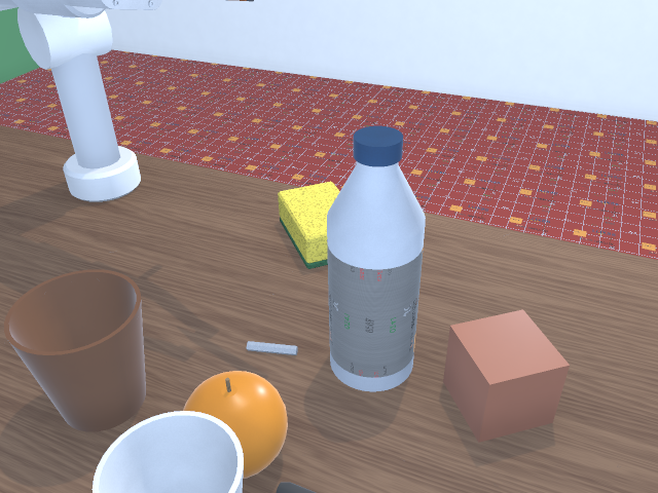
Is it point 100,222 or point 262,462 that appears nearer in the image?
point 262,462

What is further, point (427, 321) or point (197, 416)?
point (427, 321)

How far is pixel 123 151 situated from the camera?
708 mm

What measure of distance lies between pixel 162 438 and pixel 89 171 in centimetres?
42.0

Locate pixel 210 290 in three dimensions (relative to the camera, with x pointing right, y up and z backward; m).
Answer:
(-0.107, -0.039, -0.552)

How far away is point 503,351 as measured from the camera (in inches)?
15.85

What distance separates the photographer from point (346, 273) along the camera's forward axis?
0.396 meters

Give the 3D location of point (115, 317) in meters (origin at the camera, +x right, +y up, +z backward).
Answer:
(-0.156, -0.052, -0.447)

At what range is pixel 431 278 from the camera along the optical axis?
55.9cm

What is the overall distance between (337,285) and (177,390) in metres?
0.151

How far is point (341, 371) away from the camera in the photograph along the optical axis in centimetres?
45.3

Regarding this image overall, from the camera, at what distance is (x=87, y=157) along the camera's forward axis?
2.186 ft

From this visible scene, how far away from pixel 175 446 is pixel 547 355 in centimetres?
23.9

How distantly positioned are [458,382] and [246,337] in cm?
17.5

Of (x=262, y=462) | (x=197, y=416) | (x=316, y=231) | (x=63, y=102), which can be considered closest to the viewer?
(x=197, y=416)

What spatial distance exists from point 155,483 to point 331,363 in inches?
6.46

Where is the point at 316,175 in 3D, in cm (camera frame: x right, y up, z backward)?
(-4.9, 27.3, -233.7)

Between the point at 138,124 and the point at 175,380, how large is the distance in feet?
8.194

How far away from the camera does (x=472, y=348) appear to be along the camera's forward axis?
40.6 centimetres

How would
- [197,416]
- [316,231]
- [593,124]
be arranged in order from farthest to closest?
[593,124] > [316,231] > [197,416]

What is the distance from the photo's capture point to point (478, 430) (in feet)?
1.341

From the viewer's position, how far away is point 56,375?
14.93 inches

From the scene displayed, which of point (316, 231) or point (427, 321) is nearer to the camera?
point (427, 321)
